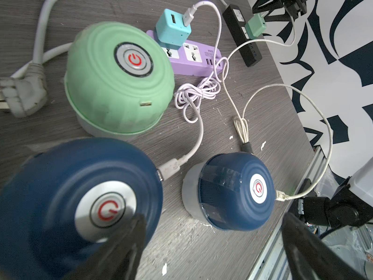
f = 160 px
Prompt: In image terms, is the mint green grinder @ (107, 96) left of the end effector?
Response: Yes.

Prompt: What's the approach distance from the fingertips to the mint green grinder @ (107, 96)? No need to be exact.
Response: 0.05 metres more.

